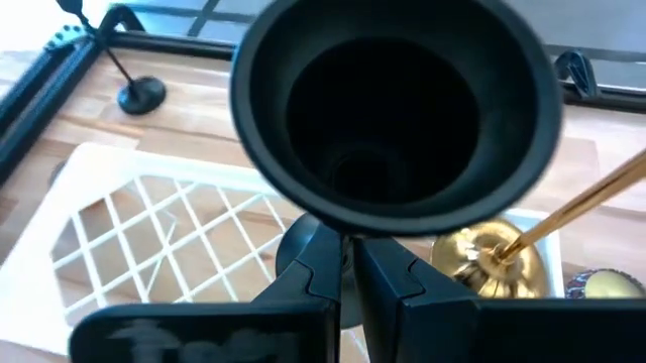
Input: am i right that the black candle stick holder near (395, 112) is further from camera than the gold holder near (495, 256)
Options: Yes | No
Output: No
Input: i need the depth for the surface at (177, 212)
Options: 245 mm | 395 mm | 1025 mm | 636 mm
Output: 395 mm
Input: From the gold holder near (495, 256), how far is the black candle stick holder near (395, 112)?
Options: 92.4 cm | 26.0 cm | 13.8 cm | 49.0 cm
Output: 13.8 cm
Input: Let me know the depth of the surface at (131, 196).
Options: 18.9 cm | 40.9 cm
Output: 40.9 cm
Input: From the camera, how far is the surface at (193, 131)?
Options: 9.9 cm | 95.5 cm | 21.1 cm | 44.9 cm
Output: 44.9 cm
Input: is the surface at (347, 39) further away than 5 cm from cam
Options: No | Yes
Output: Yes
